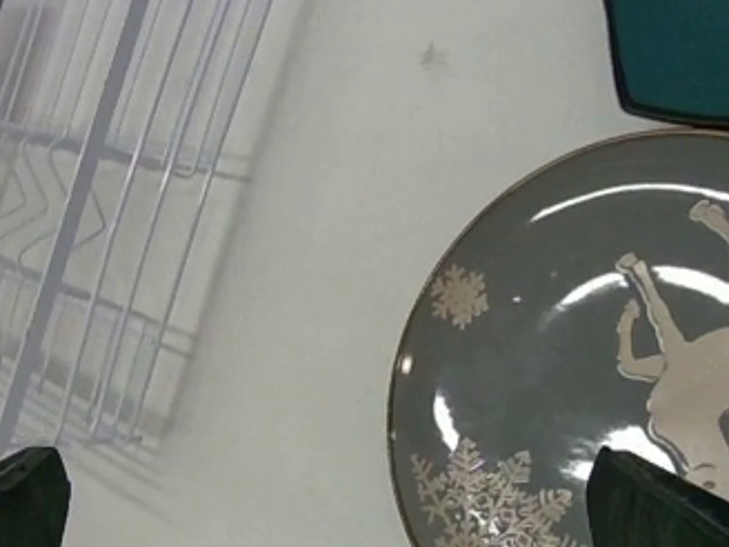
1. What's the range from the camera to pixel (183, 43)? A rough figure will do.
It's about 59 cm away.
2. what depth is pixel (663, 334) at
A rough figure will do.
33 cm or so.
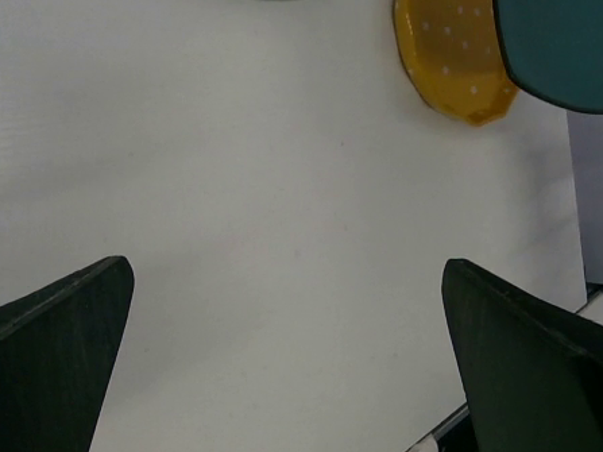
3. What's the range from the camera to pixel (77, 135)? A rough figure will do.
It's about 30 cm away.
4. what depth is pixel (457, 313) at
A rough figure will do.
14 cm or so.
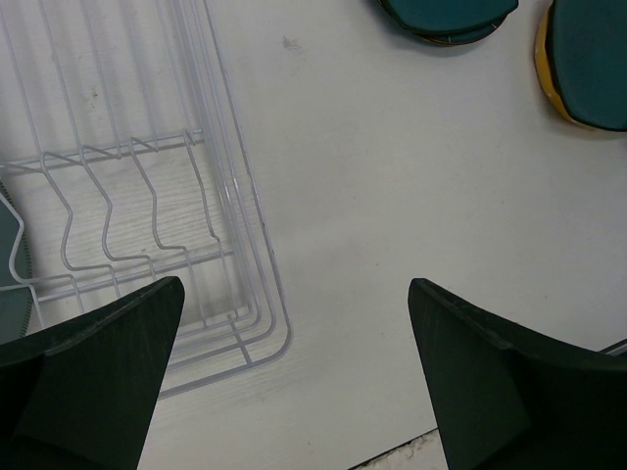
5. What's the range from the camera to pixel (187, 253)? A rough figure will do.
It's about 35 cm away.
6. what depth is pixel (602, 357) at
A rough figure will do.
7 cm or so.
